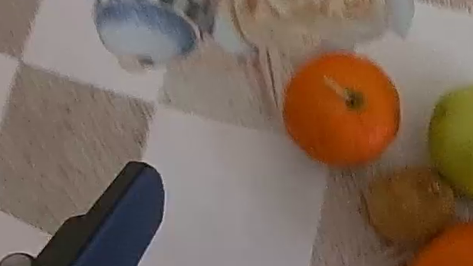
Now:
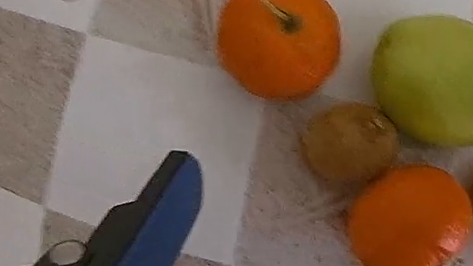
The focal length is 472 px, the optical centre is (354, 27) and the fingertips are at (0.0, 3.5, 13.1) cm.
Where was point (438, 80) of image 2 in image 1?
out of view
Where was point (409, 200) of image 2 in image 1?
[464, 253]
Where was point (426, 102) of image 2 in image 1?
out of view
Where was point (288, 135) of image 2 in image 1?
[352, 197]
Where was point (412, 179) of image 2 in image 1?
[468, 236]
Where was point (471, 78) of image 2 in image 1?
out of view
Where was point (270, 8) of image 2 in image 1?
[336, 87]
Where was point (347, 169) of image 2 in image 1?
[408, 229]
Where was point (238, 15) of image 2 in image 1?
[305, 93]
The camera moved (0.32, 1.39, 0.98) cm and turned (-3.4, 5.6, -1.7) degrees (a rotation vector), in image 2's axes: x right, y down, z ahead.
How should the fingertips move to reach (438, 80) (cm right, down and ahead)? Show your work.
In image 1: out of view, so can't triangulate
Depth ≈ 12.9 cm
Right of the camera = (x - centre x) * depth / focal length = (438 - 354) * 12.9 / 472 = 2.3 cm
Down from the camera = (y - centre y) * depth / focal length = (80 - 27) * 12.9 / 472 = 1.4 cm
From the fingertips = (right, down, depth) - fingertips = (2.3, 1.4, 12.9) - (0.0, 3.5, 13.1) = (2.3, -2.1, -0.2) cm
Would the fingertips close on that exact spot? no
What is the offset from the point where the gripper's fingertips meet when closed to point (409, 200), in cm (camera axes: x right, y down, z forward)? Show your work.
In image 1: (464, 253)
Lens distortion: too large to triangulate
Depth ≈ 12.2 cm
Right of the camera ≈ 1.5 cm
Down from the camera ≈ 4.7 cm
From the fingertips = (right, down, depth) - fingertips = (1.5, 4.7, 12.2) - (0.0, 3.5, 13.1) = (1.5, 1.2, -0.9) cm
Would the fingertips close on that exact spot? yes
